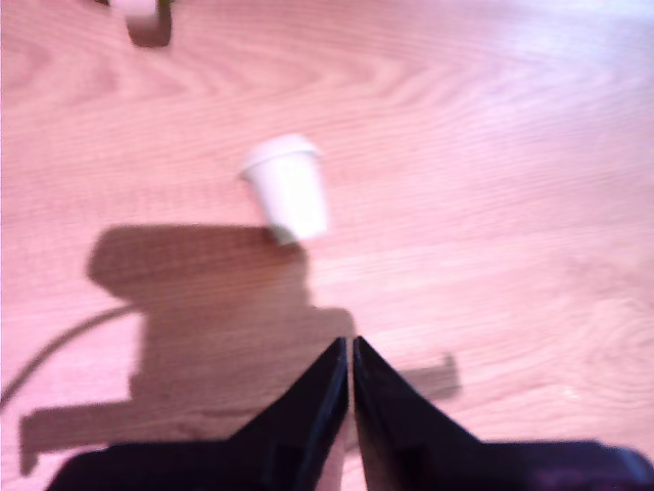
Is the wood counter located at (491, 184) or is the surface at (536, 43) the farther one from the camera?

surface at (536, 43)

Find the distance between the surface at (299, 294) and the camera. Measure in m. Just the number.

0.217

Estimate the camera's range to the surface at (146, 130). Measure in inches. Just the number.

8.5

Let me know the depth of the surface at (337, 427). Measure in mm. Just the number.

111

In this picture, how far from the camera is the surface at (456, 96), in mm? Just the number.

283

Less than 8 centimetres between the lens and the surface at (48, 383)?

No

